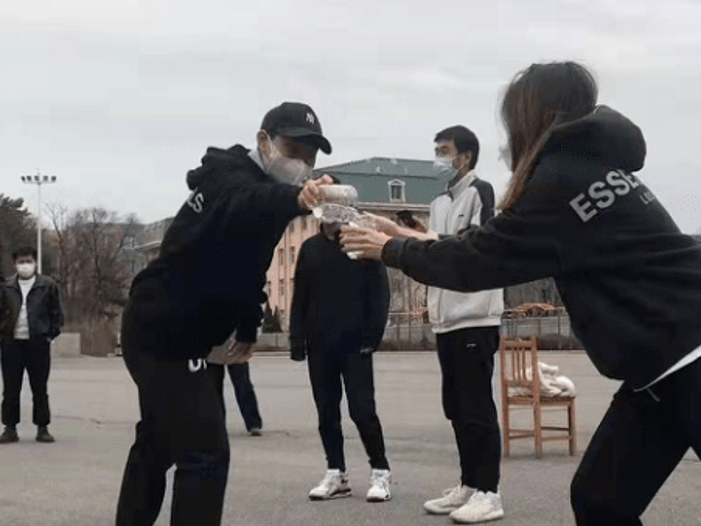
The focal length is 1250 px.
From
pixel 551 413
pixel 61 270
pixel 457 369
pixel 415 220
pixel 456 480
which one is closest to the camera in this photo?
pixel 415 220

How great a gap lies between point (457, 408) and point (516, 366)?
475 cm

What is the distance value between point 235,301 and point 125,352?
59 centimetres

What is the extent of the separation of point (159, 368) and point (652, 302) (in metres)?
2.26

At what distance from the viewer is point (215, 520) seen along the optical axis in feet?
15.7

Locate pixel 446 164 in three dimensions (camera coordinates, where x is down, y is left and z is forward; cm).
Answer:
(-60, -59, 760)

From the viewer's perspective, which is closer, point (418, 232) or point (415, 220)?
point (418, 232)

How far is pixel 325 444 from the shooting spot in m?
8.12

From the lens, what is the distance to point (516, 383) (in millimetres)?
11346

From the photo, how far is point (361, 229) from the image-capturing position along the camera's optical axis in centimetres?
369

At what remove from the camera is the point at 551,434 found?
1298 cm

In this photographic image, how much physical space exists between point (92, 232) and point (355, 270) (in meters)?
73.2

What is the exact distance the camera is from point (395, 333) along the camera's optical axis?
5768 centimetres

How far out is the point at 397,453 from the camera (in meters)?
11.1

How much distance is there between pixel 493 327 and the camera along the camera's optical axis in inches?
292

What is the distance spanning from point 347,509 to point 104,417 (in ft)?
30.3

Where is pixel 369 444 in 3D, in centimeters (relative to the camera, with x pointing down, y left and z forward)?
(116, -12, 802)

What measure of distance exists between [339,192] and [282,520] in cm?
355

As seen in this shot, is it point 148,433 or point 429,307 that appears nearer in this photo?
point 148,433

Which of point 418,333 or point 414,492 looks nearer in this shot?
point 414,492

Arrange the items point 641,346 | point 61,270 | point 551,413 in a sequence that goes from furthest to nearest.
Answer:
1. point 61,270
2. point 551,413
3. point 641,346

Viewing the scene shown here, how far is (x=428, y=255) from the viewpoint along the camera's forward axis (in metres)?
3.56

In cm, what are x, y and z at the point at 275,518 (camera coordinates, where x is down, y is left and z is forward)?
(147, 43, 722)
